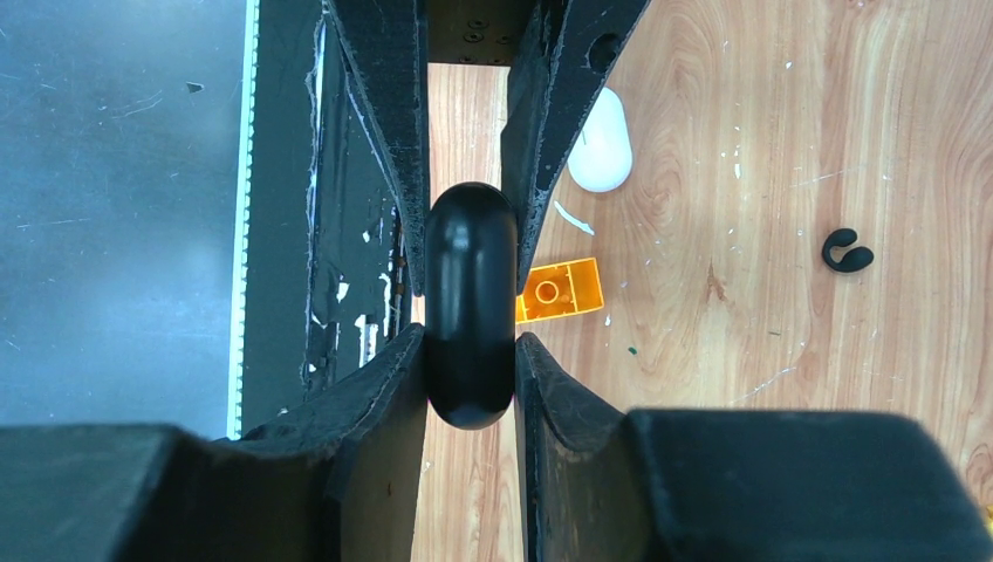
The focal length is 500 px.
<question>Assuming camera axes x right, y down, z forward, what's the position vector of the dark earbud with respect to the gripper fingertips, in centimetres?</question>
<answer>(22.3, -3.4, 15.4)</answer>
